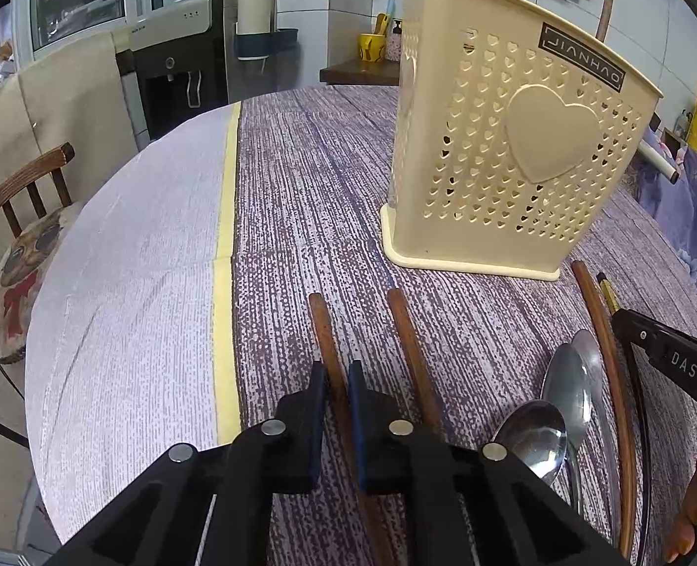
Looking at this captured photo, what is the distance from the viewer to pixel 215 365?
0.411 ft

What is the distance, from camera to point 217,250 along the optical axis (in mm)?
174

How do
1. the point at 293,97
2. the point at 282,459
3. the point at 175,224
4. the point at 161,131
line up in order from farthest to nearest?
the point at 161,131 → the point at 293,97 → the point at 175,224 → the point at 282,459

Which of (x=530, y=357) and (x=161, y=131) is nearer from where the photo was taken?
(x=530, y=357)

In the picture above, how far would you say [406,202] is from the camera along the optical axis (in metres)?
0.148

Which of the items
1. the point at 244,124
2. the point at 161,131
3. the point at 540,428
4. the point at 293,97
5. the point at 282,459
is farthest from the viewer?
the point at 161,131

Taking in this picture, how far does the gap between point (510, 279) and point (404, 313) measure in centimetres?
8.2

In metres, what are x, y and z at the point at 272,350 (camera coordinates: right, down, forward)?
(-0.035, 0.031, 0.134)

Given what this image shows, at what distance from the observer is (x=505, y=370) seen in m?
0.134

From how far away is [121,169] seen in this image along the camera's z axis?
0.252m

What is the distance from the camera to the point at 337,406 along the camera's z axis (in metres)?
0.119

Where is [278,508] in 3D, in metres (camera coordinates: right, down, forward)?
(-0.026, 0.085, 0.089)

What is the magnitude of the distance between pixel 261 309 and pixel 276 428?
3.33 inches

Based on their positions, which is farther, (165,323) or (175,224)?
(175,224)

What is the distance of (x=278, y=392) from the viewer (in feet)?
0.399

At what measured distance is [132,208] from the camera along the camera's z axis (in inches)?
7.95

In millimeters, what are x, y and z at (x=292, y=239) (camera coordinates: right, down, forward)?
(-35, -27, 183)

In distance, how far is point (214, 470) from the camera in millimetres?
59

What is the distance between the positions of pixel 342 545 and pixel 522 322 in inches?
5.77

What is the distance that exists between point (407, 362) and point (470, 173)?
0.094 meters

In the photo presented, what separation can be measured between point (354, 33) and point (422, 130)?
0.962 m

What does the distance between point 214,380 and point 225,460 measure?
65 millimetres
